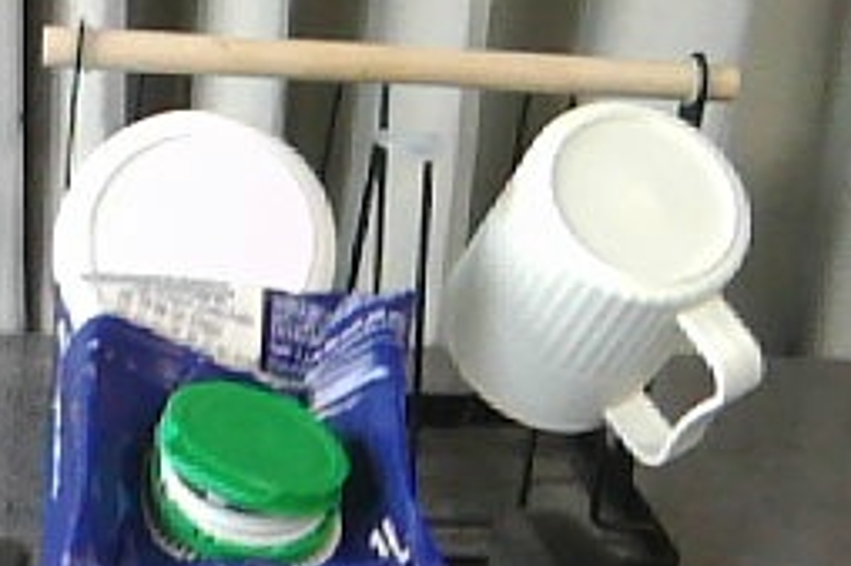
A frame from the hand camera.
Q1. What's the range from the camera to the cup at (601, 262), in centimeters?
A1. 50.7 cm.

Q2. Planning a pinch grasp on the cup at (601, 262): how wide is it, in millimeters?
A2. 100 mm.

